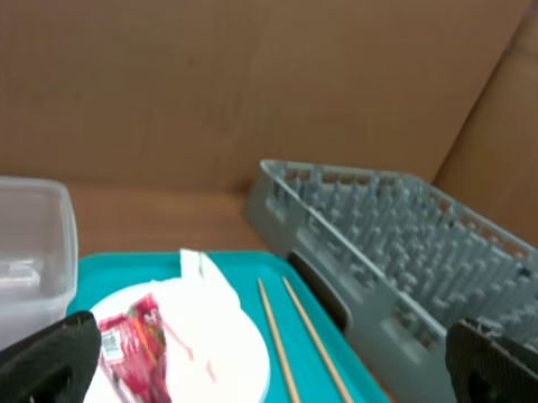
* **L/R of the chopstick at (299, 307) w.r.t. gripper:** right
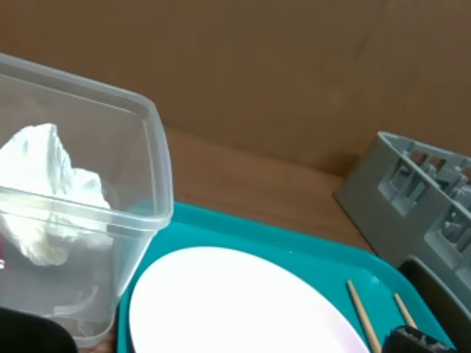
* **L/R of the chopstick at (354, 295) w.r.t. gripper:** right
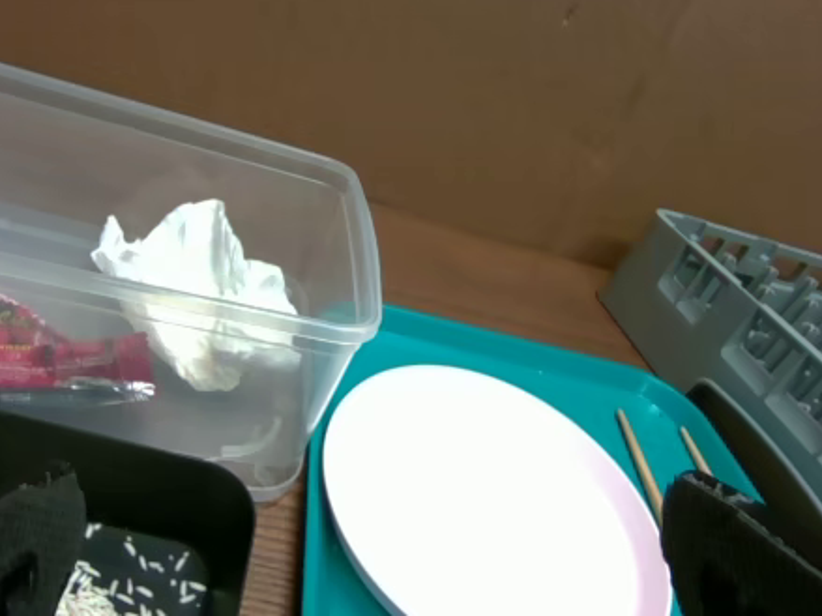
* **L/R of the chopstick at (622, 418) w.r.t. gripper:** right
